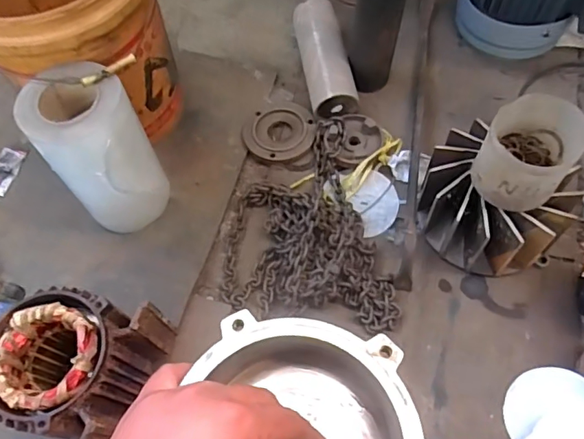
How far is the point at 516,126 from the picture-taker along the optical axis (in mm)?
683

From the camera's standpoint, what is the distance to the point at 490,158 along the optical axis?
2.130ft

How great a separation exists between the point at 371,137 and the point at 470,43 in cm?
33.5

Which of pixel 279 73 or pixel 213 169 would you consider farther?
pixel 279 73

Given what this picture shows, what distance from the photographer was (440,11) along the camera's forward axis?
1.05 meters

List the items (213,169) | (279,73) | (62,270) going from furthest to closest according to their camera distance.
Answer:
(279,73) → (213,169) → (62,270)

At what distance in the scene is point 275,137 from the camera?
0.93 metres

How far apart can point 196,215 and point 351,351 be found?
56.6cm

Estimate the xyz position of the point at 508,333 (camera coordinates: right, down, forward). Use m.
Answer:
(0.324, 0.170, 0.738)

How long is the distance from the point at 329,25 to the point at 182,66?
11.99 inches

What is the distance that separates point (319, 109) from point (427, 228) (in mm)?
284

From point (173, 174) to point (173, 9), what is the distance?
0.45 meters

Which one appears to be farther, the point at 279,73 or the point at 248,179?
the point at 279,73

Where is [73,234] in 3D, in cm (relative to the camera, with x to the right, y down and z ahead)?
(-37.3, 2.5, 84.4)

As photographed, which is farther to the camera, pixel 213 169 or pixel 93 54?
pixel 213 169

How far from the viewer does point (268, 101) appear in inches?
37.44

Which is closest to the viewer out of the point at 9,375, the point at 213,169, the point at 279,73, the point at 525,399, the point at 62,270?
the point at 9,375

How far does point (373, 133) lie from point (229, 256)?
33.3cm

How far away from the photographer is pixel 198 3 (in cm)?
110.7

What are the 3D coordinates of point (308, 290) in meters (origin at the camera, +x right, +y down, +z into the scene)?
(0.025, 0.105, 0.732)

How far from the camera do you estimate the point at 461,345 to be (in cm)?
73.1

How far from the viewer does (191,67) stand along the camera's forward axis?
99.7cm

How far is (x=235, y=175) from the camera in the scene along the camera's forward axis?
0.88 metres
